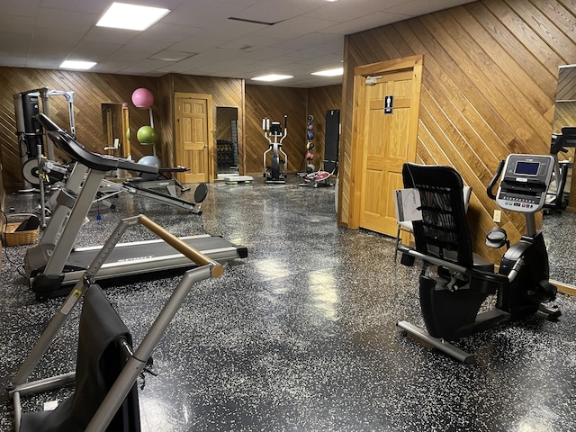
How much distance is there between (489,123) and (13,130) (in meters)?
9.90

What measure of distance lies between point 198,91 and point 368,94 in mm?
6114

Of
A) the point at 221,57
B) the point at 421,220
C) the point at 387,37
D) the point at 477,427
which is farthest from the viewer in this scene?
the point at 221,57

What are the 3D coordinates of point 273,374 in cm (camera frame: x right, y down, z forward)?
(-8, 88, 241)

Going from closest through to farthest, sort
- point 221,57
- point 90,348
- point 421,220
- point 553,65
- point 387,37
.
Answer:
1. point 90,348
2. point 421,220
3. point 553,65
4. point 387,37
5. point 221,57

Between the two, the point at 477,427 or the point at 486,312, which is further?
the point at 486,312

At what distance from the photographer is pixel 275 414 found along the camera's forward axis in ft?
6.82

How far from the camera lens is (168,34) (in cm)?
607

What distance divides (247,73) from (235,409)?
9209mm

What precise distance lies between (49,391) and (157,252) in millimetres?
2058

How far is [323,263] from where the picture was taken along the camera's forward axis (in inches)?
178

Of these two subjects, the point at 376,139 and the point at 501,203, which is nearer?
the point at 501,203

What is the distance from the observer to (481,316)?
118 inches

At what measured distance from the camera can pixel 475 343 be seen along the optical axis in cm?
283

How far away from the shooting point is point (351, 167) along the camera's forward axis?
5.94 metres

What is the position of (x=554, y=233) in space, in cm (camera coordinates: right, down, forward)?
(229, 15, 374)

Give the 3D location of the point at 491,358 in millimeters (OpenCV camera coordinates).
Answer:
(1233, 863, 2635)

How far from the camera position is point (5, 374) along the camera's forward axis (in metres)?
2.37

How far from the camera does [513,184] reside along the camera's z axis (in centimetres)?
311

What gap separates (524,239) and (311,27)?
12.3 feet

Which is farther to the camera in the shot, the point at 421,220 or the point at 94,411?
the point at 421,220

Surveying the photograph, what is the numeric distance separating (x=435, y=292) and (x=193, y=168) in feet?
30.0

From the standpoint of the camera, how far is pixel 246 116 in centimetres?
1305
